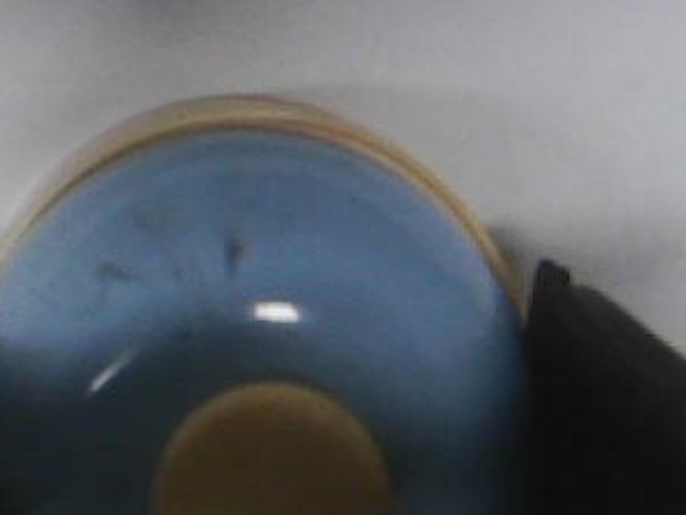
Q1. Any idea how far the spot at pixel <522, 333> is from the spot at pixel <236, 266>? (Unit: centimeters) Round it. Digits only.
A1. 3

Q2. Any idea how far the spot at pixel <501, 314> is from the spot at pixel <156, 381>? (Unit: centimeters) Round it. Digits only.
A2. 3

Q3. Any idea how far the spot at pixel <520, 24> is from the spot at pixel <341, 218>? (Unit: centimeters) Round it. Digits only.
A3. 5

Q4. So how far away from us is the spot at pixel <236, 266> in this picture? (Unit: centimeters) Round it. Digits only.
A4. 10

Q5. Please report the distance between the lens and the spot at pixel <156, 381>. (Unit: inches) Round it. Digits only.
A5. 4

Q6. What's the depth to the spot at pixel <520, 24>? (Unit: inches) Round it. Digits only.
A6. 5

